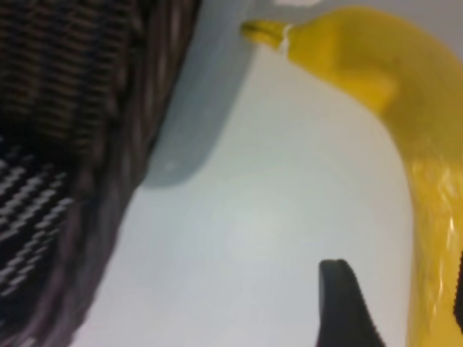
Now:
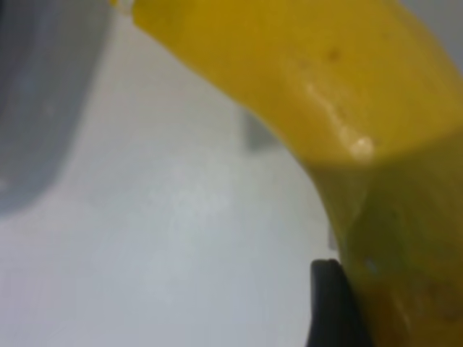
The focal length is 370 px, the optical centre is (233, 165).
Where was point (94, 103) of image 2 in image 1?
[232, 120]
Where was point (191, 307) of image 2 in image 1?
[287, 256]
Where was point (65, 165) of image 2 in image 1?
[211, 159]
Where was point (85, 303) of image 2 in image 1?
[216, 251]
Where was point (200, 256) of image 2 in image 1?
[295, 220]
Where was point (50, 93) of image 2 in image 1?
[206, 115]
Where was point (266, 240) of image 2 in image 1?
[340, 209]
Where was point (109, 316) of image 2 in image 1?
[232, 261]
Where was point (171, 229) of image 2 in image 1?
[275, 201]
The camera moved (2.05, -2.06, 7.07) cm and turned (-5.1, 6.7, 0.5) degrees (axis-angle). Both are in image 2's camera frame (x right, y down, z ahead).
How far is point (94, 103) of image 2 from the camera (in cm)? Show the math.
Match in image 1: (232, 120)
Lens distortion: small
With the camera's turn undone = (232, 120) rotated by (5.1, -6.7, -0.5) degrees = (188, 86)
Shift in x = 188 − 94 = 94 px
Pixels from centre = 188 − 233 = -45 px
Depth = (focal length × move right − pixels from centre × move ahead) ÷ shift = (370 × 2.05 − (-45) × 7.07) ÷ 94 = (758.5 − (-318.15)) ÷ 94 = 1076.65 ÷ 94 = 11.5 cm
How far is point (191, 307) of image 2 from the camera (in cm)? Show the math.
Match in image 1: (287, 256)
Lens distortion: small
With the camera's turn undone = (287, 256) rotated by (5.1, -6.7, -0.5) degrees = (243, 221)
Shift in y = 221 − 307 = -86 px
Pixels from centre = 221 − 165 = 56 px
Depth = (focal length × move down − pixels from centre × move ahead) ÷ shift = (370 × (-2.06) − 56 × 7.07) ÷ (-86) = (-762.2 − 395.92) ÷ (-86) = -1158.12 ÷ (-86) = 13.5 cm
